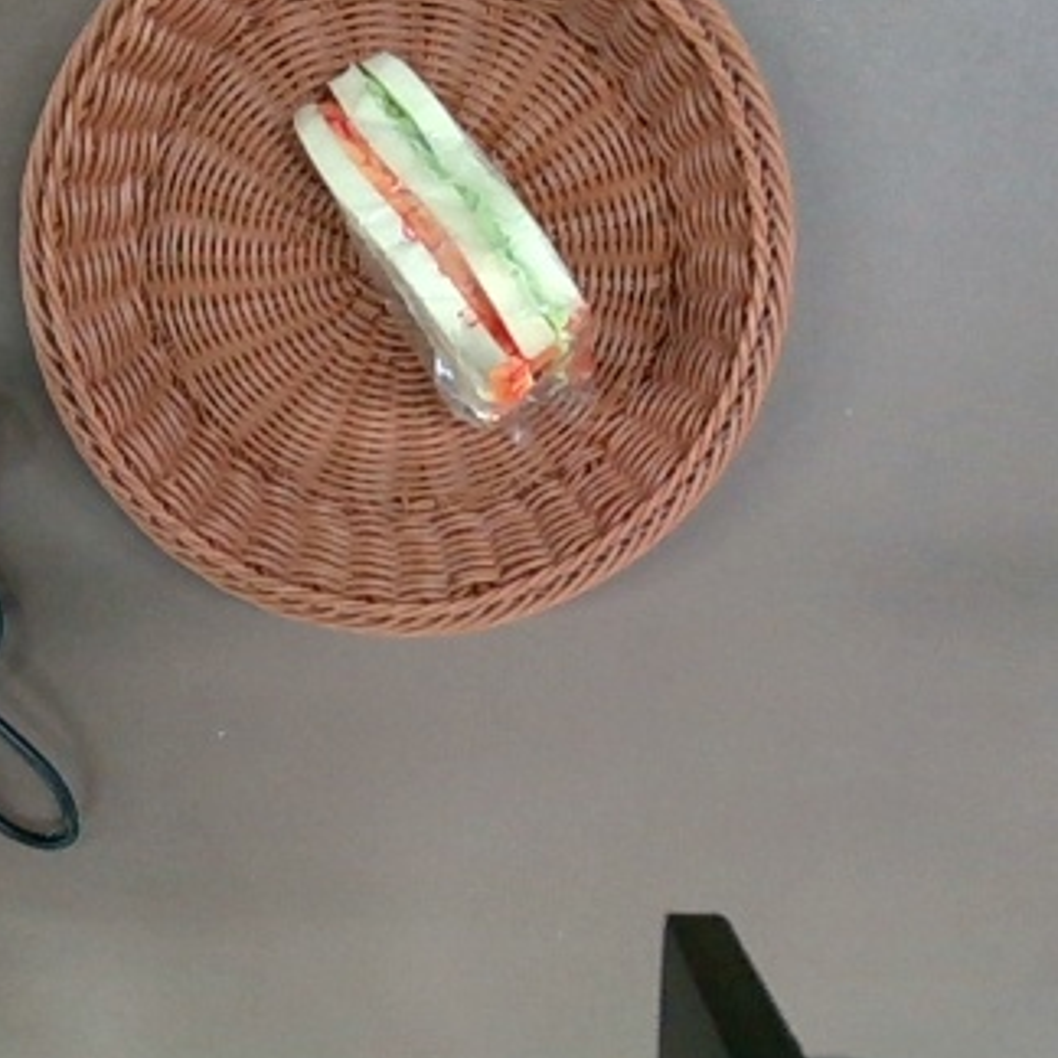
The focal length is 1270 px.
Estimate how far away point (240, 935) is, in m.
0.64
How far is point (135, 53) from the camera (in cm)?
47.6
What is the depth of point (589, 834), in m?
0.61
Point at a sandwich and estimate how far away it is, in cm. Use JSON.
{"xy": [475, 269], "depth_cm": 42.9}
